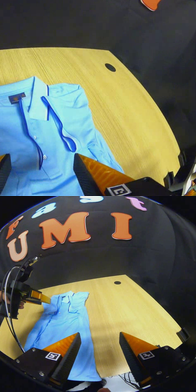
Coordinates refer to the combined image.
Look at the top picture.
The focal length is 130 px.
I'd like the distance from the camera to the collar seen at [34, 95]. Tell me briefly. The z-distance from the camera to the collar seen at [34, 95] is 0.276 meters.
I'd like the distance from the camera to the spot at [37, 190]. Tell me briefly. The z-distance from the camera to the spot at [37, 190] is 0.165 meters.
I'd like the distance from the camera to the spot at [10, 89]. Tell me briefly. The z-distance from the camera to the spot at [10, 89] is 0.255 meters.
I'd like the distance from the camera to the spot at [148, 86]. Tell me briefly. The z-distance from the camera to the spot at [148, 86] is 0.832 meters.
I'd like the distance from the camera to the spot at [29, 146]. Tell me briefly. The z-distance from the camera to the spot at [29, 146] is 0.203 meters.
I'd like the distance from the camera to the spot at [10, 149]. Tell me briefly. The z-distance from the camera to the spot at [10, 149] is 0.178 meters.
